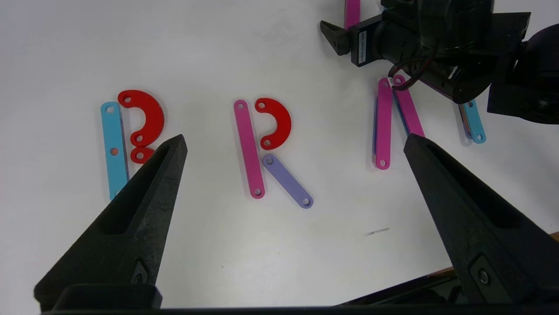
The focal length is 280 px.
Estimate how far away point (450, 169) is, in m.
0.099
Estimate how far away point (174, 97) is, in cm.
36.0
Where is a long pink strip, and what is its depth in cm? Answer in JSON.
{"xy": [383, 119], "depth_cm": 39.0}
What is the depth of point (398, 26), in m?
0.312
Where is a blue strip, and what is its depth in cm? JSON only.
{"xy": [113, 134], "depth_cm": 33.1}
